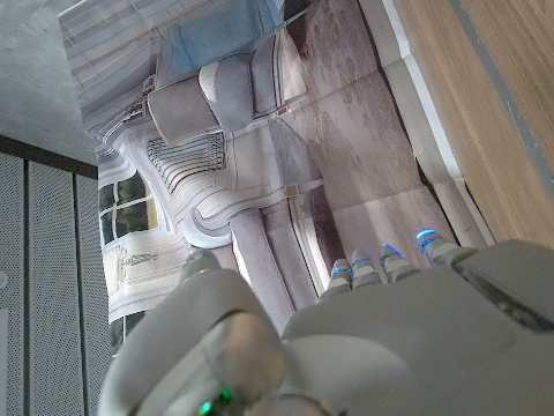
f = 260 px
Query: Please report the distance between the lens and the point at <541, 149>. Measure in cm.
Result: About 21.2 centimeters
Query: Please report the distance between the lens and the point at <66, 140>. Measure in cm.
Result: About 128.8 centimeters
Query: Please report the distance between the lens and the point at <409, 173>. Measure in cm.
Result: About 42.5 centimeters
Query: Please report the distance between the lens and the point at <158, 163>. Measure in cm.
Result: About 60.0 centimeters
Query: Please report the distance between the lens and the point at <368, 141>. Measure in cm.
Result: About 47.0 centimeters
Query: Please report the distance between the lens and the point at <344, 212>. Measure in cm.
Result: About 41.5 centimeters
